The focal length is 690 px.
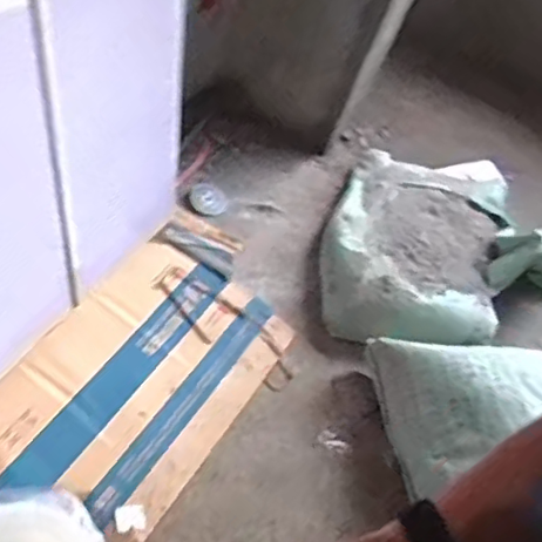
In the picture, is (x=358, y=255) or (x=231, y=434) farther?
(x=358, y=255)

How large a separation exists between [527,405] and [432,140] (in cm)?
90.0

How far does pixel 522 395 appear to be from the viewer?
152.1 cm

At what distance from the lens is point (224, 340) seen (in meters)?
1.717

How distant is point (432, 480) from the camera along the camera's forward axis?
1.477 meters

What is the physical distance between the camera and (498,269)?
1865 millimetres

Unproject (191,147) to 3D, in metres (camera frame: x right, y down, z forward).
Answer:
(-0.227, -0.346, 1.952)

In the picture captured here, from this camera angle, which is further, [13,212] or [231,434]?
[231,434]

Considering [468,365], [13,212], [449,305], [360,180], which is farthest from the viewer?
[360,180]

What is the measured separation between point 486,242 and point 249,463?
2.878 ft

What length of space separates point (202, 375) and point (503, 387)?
2.107 feet

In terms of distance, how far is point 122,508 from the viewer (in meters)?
1.415

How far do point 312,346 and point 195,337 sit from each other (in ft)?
0.965

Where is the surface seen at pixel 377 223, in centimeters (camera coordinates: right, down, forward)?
(26.7, -12.1, 189.9)

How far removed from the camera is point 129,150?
1640 mm

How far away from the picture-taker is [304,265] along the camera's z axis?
1.904 m

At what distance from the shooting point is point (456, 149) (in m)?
2.171

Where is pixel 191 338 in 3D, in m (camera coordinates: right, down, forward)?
(-0.194, 0.164, 1.661)

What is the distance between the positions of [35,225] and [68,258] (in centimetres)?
11.5

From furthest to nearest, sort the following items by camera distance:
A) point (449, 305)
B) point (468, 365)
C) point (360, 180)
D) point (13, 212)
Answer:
1. point (360, 180)
2. point (449, 305)
3. point (468, 365)
4. point (13, 212)

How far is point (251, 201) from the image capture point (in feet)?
6.489

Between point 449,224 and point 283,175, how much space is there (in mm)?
469

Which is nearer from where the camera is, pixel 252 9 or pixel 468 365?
pixel 468 365
